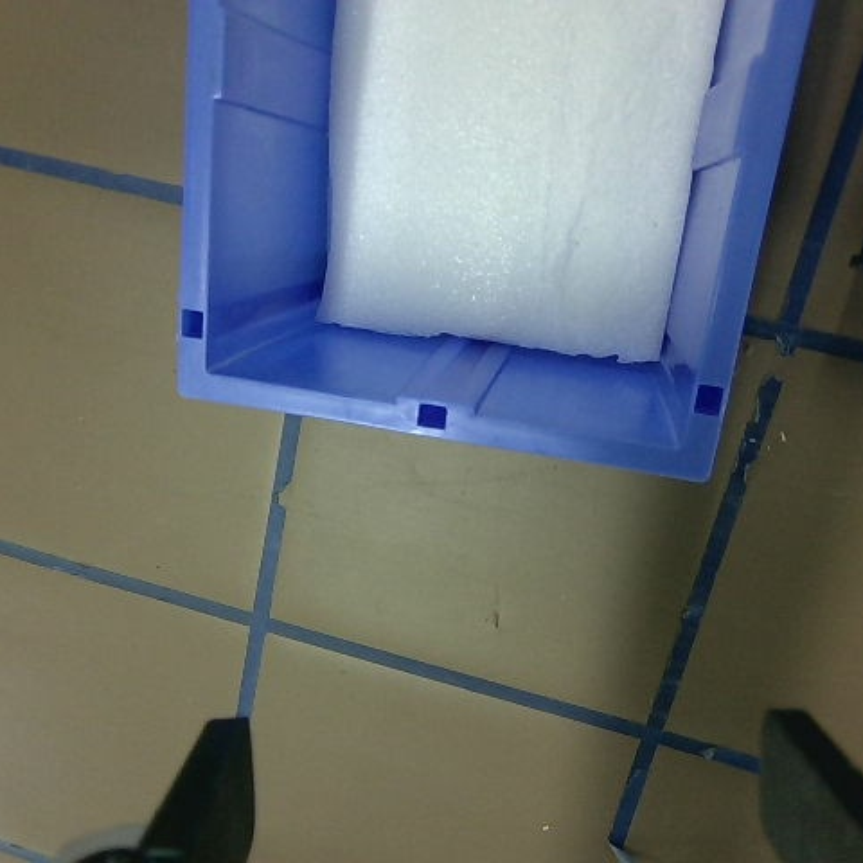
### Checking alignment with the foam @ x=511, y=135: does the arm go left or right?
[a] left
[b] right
[b]

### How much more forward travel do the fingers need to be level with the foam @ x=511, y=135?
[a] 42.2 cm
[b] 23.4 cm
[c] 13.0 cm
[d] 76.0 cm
[b]

